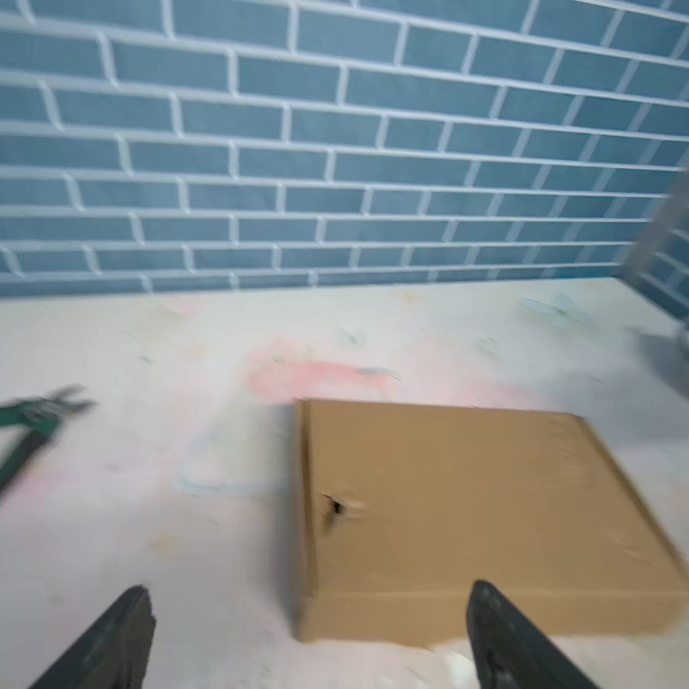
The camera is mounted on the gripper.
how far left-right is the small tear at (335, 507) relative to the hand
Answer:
Roughly 0.024 m right.
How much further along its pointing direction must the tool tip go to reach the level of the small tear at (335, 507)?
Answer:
About 0.147 m.
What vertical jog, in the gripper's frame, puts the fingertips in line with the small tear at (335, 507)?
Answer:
It's 0.115 m down.
